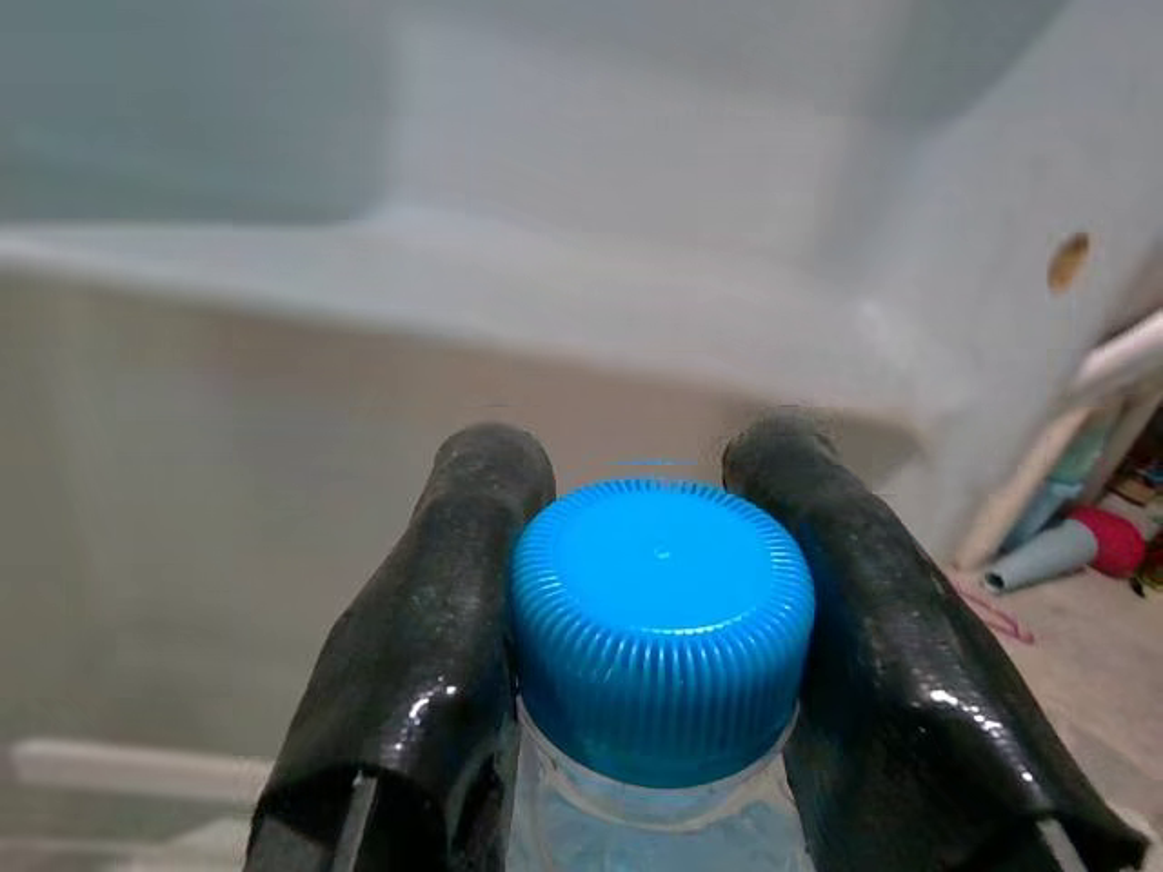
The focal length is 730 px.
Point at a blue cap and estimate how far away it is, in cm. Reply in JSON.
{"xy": [664, 604], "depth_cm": 6.3}
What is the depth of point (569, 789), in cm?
6.9
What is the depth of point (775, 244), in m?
0.24
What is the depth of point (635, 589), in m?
0.07
